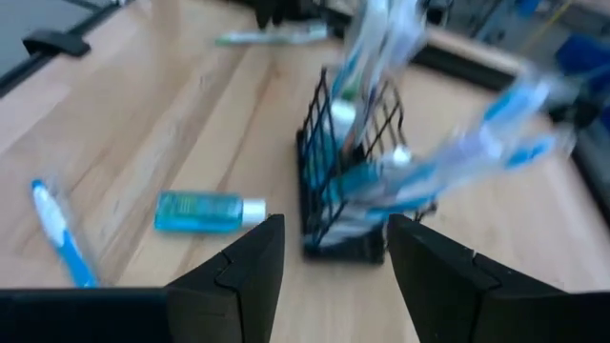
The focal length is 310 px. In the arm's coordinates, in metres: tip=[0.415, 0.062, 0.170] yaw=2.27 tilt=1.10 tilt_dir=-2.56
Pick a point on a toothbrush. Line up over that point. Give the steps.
Toothbrush: pixel (51, 217)
Where the gripper would land: (269, 340)
Offset right in the picture ≈ -0.182 m
Offset up in the picture ≈ 0.073 m
Picture right, in the arm's axes = (cos(yaw), sin(yaw)) = (cos(2.27), sin(2.27)) = (-0.644, 0.765)
Picture up, in the arm's axes = (-sin(yaw), cos(yaw)) = (-0.765, -0.644)
Move = offset right · picture right + offset up · picture up = -0.182 · (-0.644, 0.765) + 0.073 · (-0.765, -0.644) = (0.061, -0.186) m
New position = tip + move = (0.415, 0.062) + (0.061, -0.186) = (0.476, -0.124) m
Distance to move = √(0.061² + (-0.186)²) = 0.196 m
Lined up before the move (within 0.02 m)? 0.196 ≥ 0.02, so no
